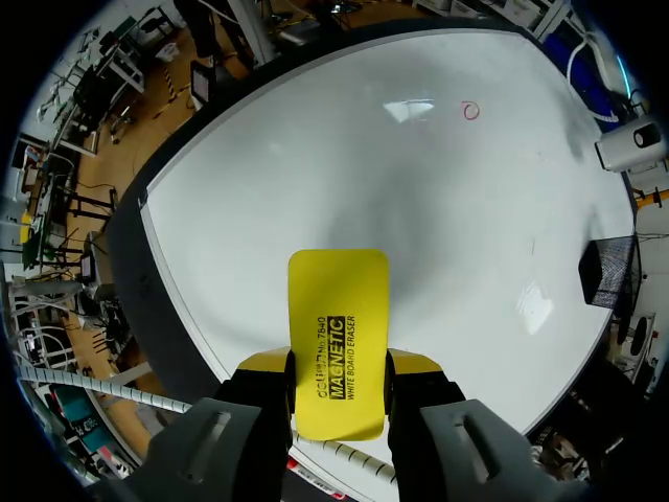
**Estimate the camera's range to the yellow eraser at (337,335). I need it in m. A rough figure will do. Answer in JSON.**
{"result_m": 0.09}

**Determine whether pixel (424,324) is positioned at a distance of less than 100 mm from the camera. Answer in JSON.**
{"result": false}

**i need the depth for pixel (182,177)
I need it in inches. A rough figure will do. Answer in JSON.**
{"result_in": 7}

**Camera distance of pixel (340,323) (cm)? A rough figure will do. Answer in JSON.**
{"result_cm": 9}

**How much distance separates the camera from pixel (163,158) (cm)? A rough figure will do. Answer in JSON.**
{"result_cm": 19}

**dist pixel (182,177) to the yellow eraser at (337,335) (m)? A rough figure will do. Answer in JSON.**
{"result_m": 0.23}

